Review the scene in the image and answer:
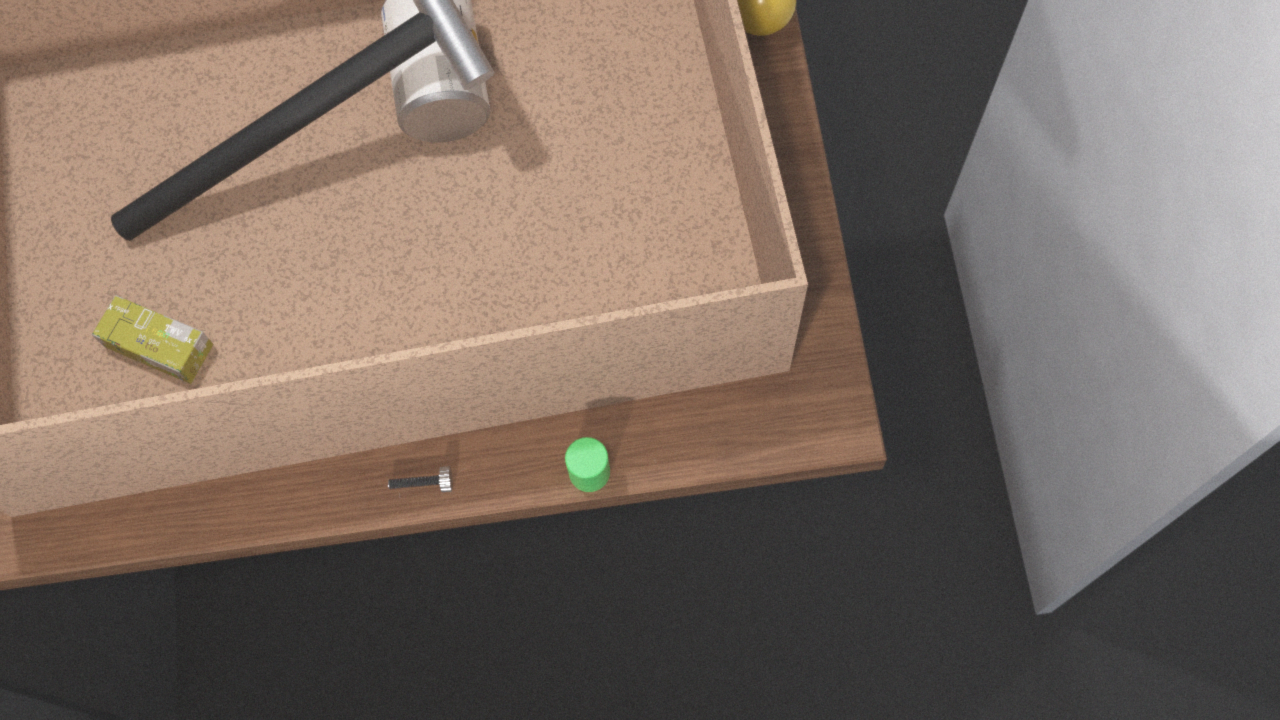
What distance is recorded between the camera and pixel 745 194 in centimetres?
113.8

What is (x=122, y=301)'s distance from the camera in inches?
44.13

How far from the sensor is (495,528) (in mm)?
1941

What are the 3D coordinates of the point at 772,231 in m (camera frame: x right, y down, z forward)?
(0.094, -0.091, 1.032)

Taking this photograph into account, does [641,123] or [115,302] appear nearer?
[115,302]

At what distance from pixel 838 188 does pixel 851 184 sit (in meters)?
0.020

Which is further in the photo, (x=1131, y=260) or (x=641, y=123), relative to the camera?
(x=1131, y=260)

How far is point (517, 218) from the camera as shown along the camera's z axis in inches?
46.01

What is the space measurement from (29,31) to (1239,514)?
1558 millimetres

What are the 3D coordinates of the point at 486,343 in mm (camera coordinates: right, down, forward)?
(-101, -11, 953)

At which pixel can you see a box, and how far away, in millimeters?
(153,339), 1109 millimeters

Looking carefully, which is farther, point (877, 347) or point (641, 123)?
point (877, 347)

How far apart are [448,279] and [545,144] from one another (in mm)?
141

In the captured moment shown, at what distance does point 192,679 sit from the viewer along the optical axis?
1.883 metres

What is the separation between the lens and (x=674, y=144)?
1.188m

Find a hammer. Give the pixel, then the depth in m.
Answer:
[311,106], 1.109 m

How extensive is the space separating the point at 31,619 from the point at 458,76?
0.766m

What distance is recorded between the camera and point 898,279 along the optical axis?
205.0 cm

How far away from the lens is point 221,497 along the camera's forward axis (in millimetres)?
1098
